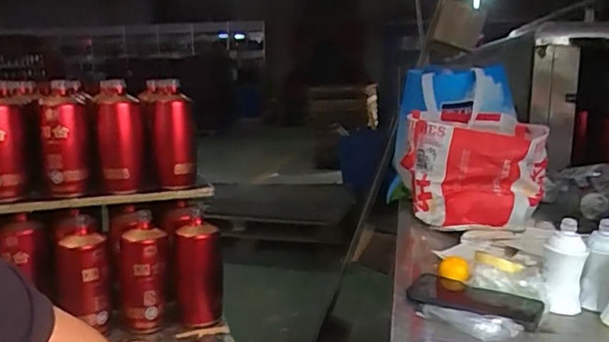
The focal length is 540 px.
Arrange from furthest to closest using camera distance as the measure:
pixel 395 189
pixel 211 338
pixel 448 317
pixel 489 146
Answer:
pixel 395 189, pixel 489 146, pixel 211 338, pixel 448 317

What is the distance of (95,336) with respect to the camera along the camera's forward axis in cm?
34.8

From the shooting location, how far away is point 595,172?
1293 millimetres

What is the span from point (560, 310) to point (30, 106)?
1.16m

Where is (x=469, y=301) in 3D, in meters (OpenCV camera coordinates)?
(0.237, 0.188, 0.779)

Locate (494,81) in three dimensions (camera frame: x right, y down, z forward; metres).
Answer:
(0.447, -0.211, 1.278)

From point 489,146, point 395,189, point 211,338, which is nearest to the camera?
point 211,338

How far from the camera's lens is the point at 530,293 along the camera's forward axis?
0.73 m

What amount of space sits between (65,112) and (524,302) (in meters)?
0.85

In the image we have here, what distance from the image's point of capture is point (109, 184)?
3.403 ft

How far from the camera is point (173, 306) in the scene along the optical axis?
1.09 meters

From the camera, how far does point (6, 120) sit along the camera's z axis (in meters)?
0.99

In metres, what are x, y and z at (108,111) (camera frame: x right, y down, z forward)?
(-0.380, -0.115, 1.052)

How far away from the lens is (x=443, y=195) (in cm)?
111.4

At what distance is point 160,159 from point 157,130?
62mm

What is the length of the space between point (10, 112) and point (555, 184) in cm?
121.8

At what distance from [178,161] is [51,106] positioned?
0.833 ft

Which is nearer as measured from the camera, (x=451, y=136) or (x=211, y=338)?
(x=211, y=338)

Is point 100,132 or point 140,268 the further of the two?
point 100,132

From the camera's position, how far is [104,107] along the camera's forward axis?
1.05 m

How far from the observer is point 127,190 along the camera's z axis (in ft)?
3.45

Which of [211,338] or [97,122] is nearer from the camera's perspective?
[211,338]

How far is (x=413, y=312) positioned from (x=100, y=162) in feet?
2.16
